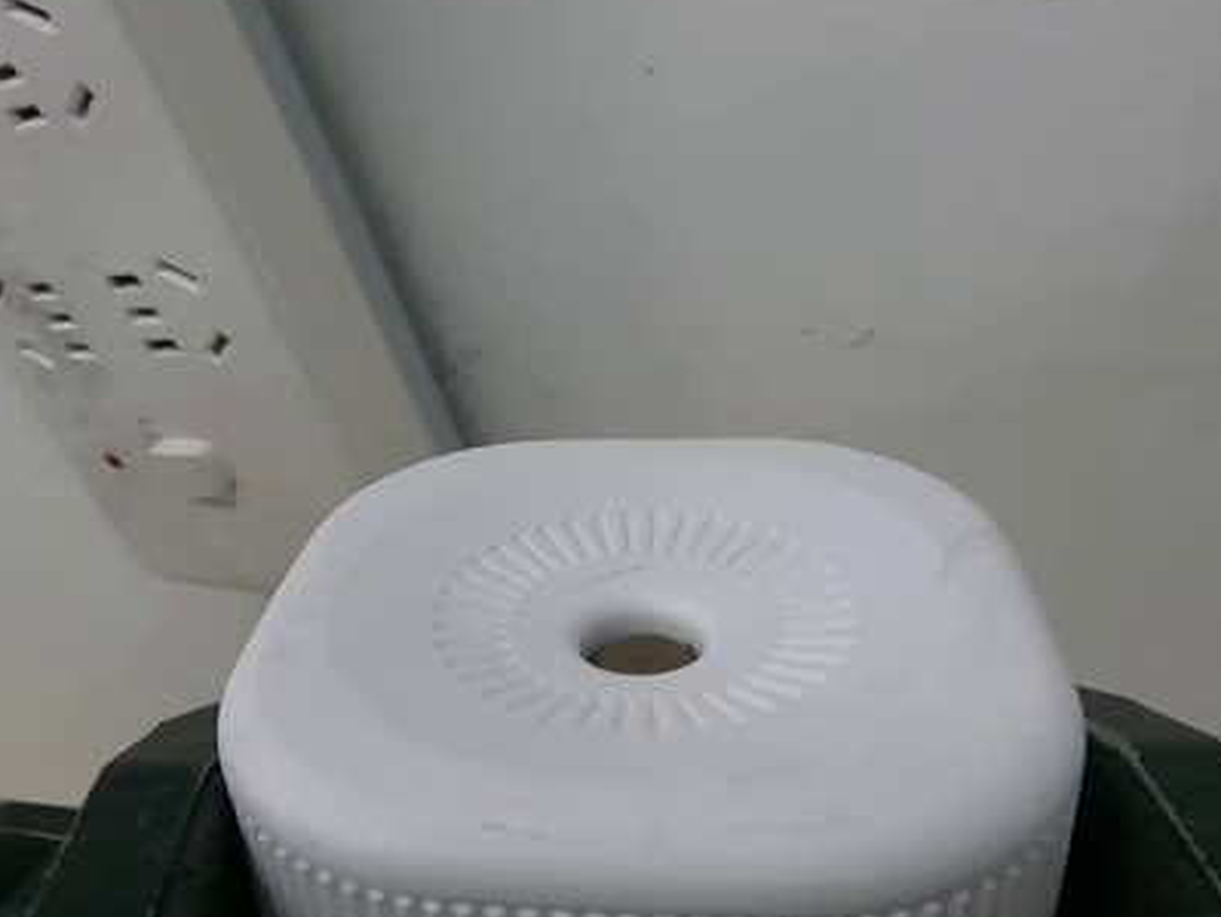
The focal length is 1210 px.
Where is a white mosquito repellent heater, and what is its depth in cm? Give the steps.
Position in the image: (658, 762)
Endpoints: (256, 870), (1059, 870)
Size in pixels = 1059 - 256 = 803 px
True size ≈ 4.9 cm
Distance from the camera = focal length · true size / size in pixels = 1210 · 4.9 / 803 = 7.4 cm
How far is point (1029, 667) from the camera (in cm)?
7.6
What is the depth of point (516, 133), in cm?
18.1
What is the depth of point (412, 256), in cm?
20.4
